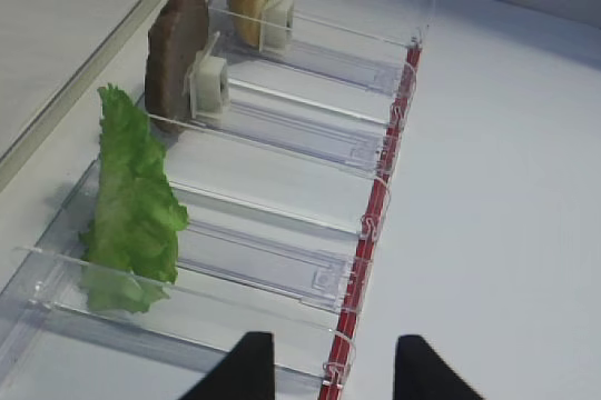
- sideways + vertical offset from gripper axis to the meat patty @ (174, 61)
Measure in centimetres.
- left by 9.9 centimetres / up by 5.3 centimetres
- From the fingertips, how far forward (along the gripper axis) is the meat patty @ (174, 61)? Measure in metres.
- 0.244 metres
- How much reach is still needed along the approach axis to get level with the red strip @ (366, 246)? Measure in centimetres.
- 22.7 centimetres
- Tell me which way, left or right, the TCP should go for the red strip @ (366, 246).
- right
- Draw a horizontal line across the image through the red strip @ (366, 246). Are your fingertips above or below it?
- below
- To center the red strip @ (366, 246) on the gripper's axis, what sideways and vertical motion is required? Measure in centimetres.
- right by 1.8 centimetres / down by 6.1 centimetres
